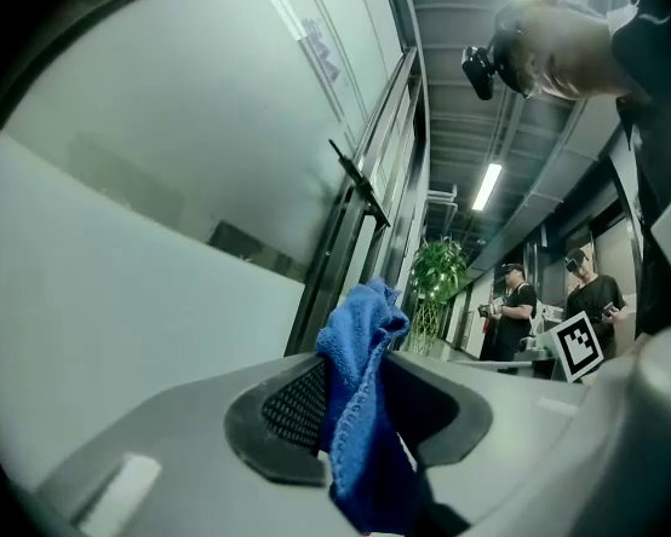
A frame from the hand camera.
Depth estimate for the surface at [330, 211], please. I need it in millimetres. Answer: 519 mm.
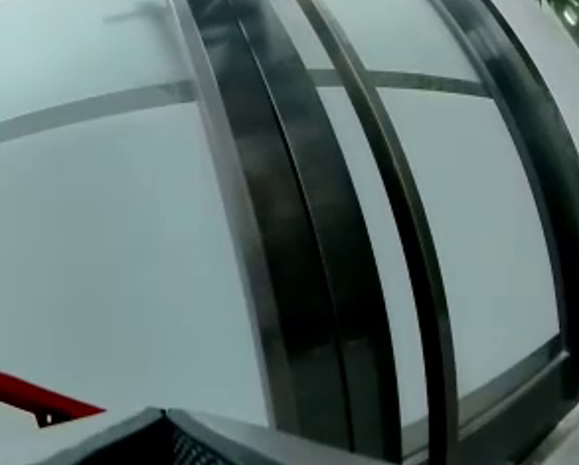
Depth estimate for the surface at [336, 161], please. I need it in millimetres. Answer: 525 mm.
